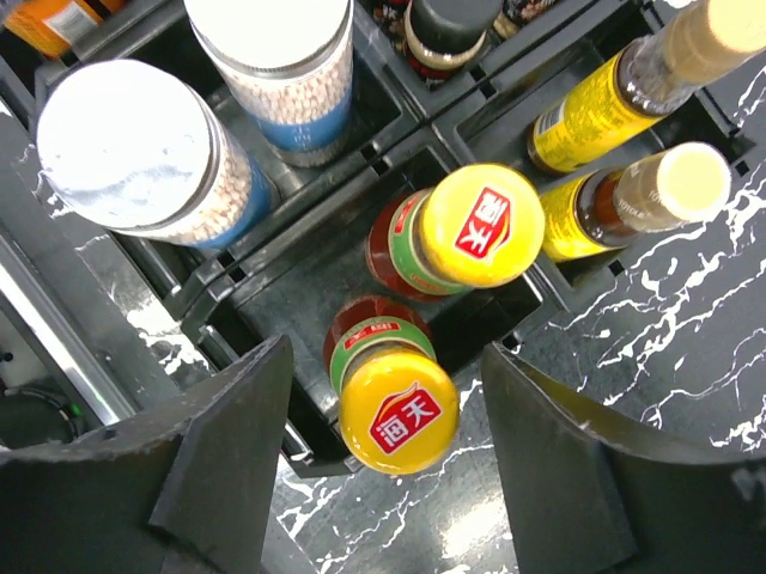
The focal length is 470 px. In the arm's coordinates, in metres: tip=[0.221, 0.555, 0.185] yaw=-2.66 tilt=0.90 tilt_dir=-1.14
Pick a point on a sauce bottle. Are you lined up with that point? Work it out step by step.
Sauce bottle: at (463, 233)
Where the gripper would land if lowered straight down: (382, 353)
Error right in the image: about 0.021 m
Error up in the image: about 0.033 m
Image right, in the arm's axes = (cos(yaw), sin(yaw)) = (cos(-2.66), sin(-2.66)) = (-0.886, -0.463)
Image up, in the arm's axes = (-sin(yaw), cos(yaw)) = (0.463, -0.886)
Move = error right * image right + error up * image up = 0.021 * (-0.886, -0.463) + 0.033 * (0.463, -0.886) = (-0.003, -0.039) m
Goal = tip + move = (0.221, 0.555) + (-0.003, -0.039) = (0.218, 0.516) m
Distance to move = sqrt((-0.003)^2 + (-0.039)^2) = 0.039 m
Lined up (within 0.02 m)? 0.039 >= 0.02, so no
